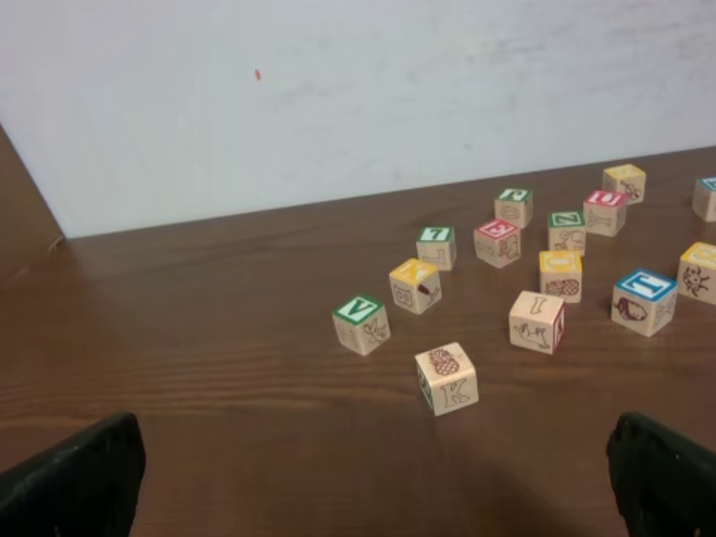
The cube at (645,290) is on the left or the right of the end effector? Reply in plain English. The answer is right.
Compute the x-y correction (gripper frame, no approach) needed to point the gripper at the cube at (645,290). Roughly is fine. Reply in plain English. The gripper should go 184 millimetres to the right and 84 millimetres down.
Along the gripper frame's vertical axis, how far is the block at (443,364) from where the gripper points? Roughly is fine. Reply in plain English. It's 114 millimetres down.
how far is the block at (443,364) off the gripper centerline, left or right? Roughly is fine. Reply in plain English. Roughly 45 millimetres to the right.
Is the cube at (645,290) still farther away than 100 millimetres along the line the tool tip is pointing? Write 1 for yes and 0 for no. 1
